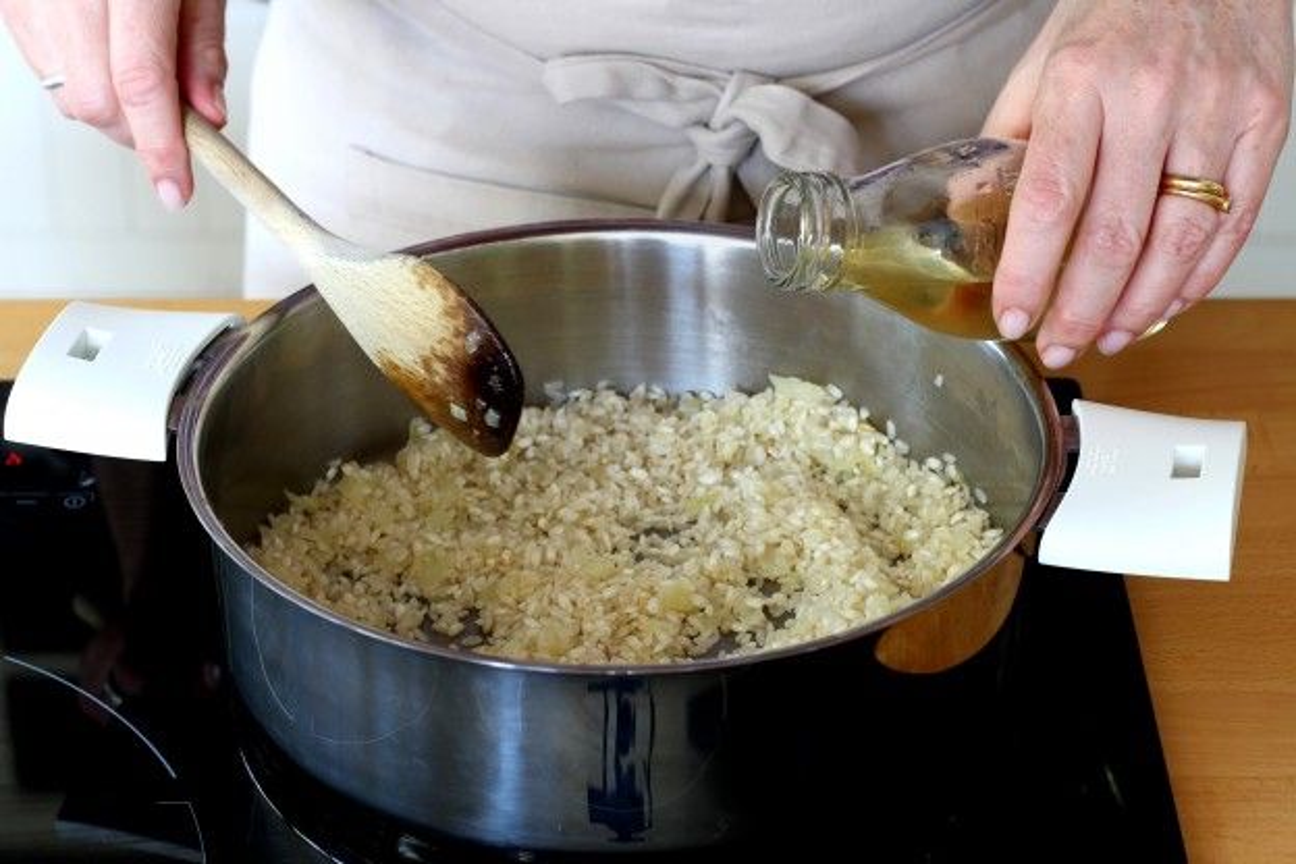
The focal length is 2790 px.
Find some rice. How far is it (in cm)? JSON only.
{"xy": [632, 526], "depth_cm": 91.6}
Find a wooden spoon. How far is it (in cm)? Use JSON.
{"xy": [389, 308], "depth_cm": 84.3}
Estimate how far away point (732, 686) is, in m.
0.726
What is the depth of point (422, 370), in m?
0.859
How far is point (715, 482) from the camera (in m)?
0.925
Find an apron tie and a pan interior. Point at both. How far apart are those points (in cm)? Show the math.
Apron tie: at (711, 125), depth ≈ 96.0 cm
Pan interior: at (622, 345), depth ≈ 96.5 cm
Difference in the image plane ≈ 8.1 cm
Depth difference = 96.5 − 96.0 = 0.5 cm
Straight-line distance = √(difference in the image plane² + depth difference²) = √(8.1² + 0.5²) = 8.1 cm
